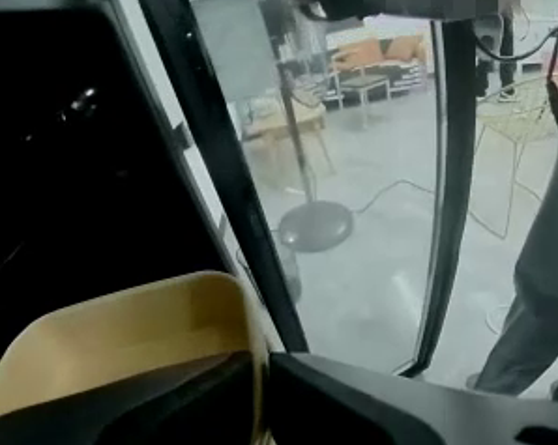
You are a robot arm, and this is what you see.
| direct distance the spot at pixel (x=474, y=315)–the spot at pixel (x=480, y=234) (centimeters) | 44.4 |
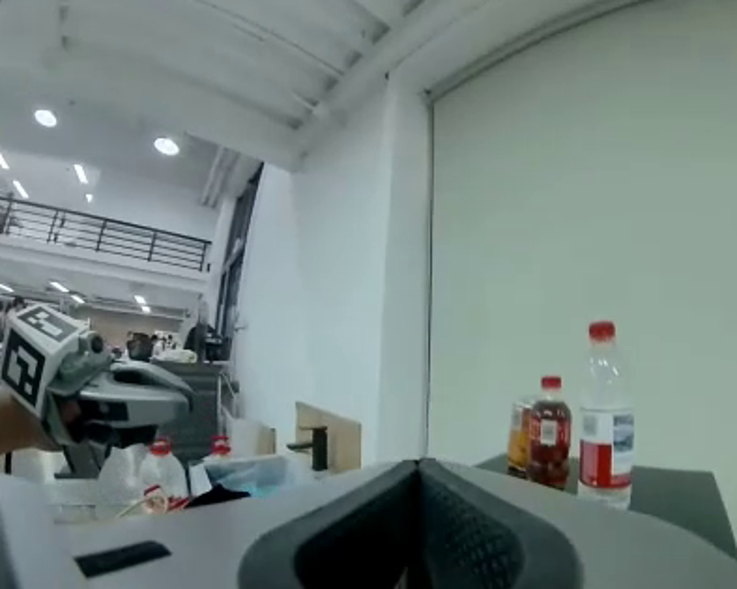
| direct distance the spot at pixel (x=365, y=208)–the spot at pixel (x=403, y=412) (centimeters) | 82.0 |
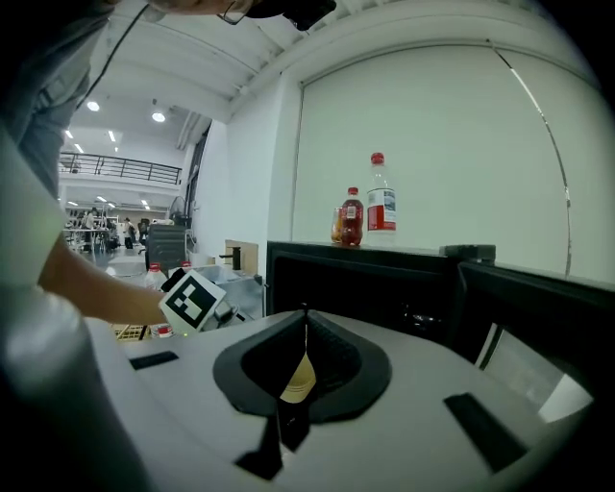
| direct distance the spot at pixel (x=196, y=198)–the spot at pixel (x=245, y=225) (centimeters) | 194.2 |
